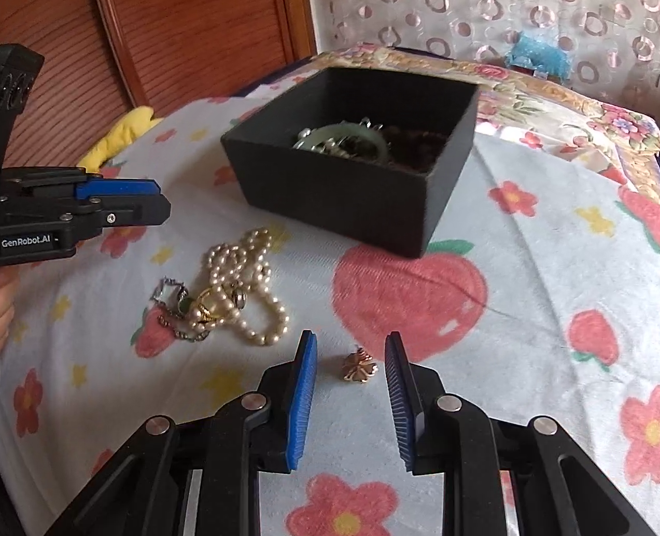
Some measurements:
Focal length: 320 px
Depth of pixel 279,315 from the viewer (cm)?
15.6
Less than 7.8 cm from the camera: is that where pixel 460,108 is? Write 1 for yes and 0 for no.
0
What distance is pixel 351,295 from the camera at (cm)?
16.0
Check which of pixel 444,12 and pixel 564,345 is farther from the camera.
pixel 444,12
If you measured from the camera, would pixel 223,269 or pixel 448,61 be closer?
pixel 223,269
